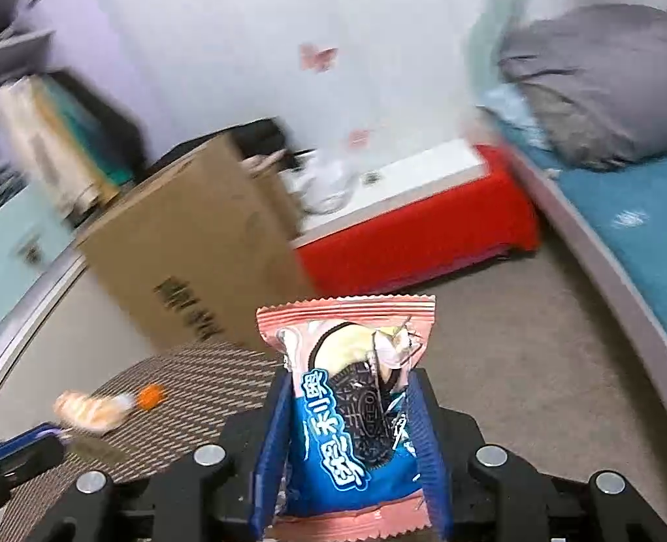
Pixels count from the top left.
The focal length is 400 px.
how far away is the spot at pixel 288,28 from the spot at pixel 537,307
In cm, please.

127.8 cm

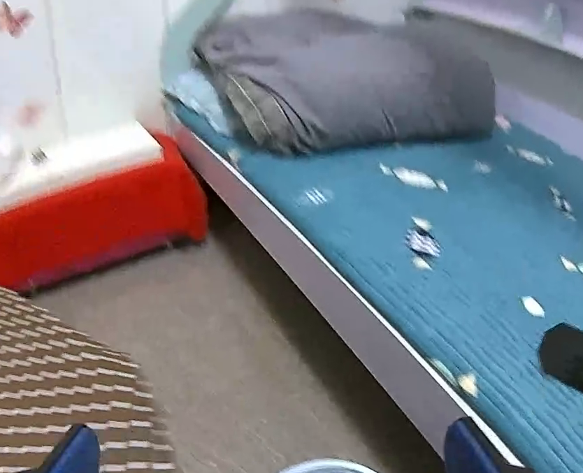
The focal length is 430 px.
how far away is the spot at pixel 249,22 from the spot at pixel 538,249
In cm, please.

112.8 cm

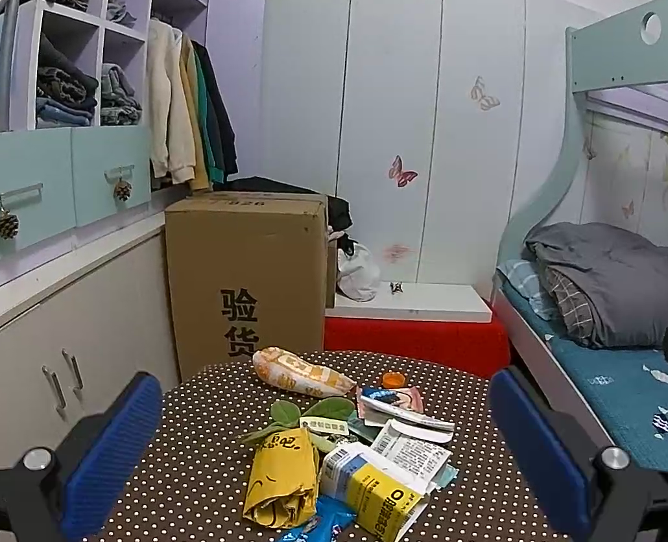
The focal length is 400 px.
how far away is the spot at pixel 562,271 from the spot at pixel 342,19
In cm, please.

135.9 cm

